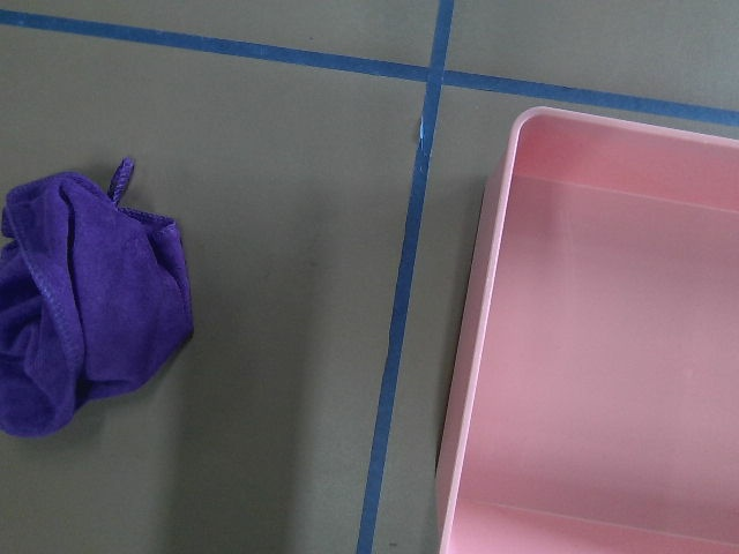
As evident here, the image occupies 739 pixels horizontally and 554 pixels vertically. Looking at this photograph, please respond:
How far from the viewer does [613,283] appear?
350 millimetres

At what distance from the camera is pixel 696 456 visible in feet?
1.14

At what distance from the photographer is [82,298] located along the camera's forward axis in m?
0.31

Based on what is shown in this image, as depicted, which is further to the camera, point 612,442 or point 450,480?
point 612,442

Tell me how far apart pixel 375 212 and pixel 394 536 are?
0.22m

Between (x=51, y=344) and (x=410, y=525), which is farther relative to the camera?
(x=410, y=525)

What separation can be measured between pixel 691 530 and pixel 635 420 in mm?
82

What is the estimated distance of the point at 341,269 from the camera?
1.185ft

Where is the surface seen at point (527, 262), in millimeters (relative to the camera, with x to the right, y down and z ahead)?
(103, -8, 353)

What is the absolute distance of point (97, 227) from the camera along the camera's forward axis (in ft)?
1.03

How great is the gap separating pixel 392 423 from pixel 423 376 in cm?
3.8

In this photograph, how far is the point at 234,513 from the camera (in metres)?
0.36

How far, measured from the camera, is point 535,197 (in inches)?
13.82

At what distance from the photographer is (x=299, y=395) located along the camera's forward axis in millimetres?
362

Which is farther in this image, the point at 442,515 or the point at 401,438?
the point at 401,438

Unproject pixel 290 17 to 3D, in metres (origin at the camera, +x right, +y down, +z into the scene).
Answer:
(-0.055, -0.175, 0.363)

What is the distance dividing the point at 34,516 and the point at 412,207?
13.25 inches
